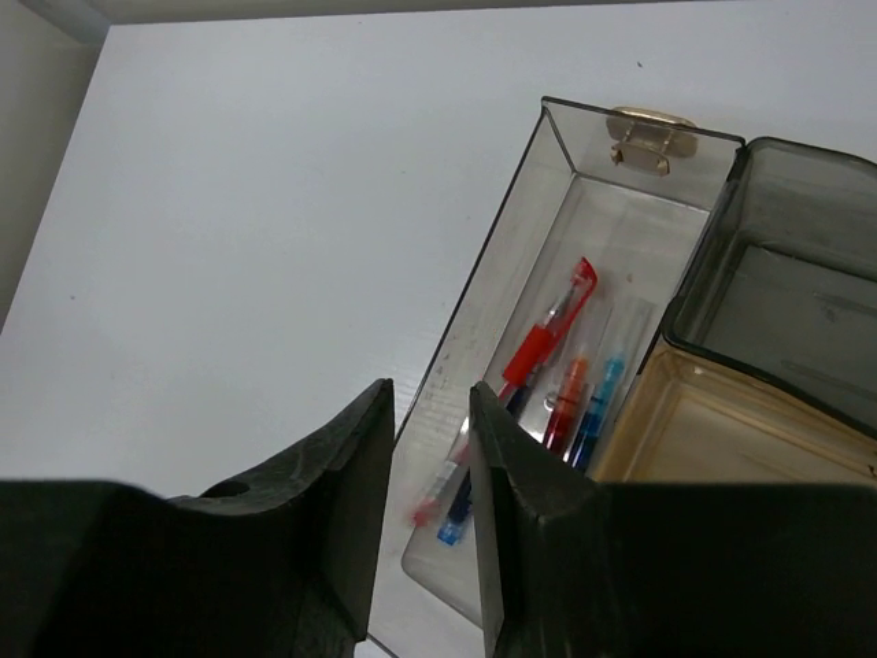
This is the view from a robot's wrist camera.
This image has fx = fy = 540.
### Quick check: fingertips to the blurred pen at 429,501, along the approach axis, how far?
2.5 cm

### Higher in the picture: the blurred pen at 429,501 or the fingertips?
the fingertips

